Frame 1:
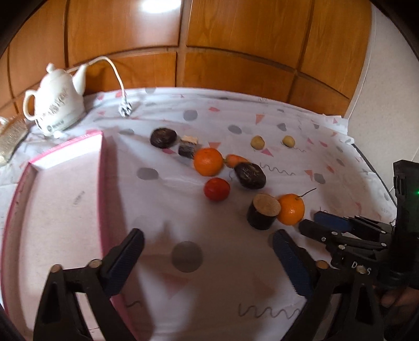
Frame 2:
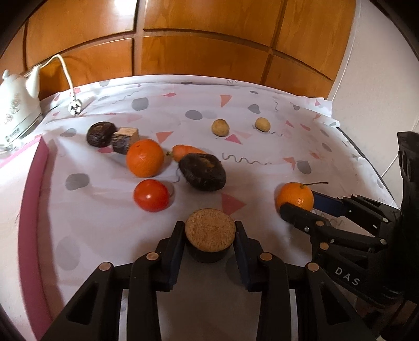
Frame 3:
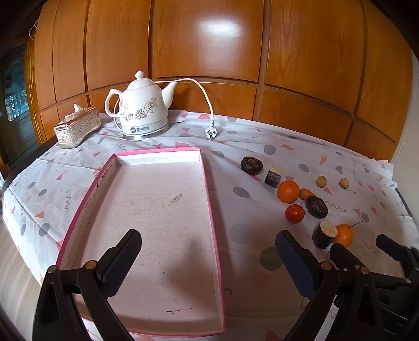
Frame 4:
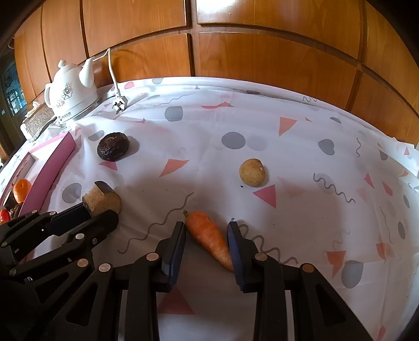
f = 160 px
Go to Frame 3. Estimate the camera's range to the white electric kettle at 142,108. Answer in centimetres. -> Its depth is about 36.7 centimeters.
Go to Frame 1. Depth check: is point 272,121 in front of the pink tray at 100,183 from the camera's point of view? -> no
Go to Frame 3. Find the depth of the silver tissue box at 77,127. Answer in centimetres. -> About 39.2 centimeters from the camera.
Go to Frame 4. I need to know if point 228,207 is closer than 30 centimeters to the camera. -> yes
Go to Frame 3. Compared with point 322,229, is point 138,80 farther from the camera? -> yes
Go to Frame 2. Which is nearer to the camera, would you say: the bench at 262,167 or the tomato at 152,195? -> The tomato.
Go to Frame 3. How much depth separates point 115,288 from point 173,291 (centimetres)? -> 7.3 centimeters farther.
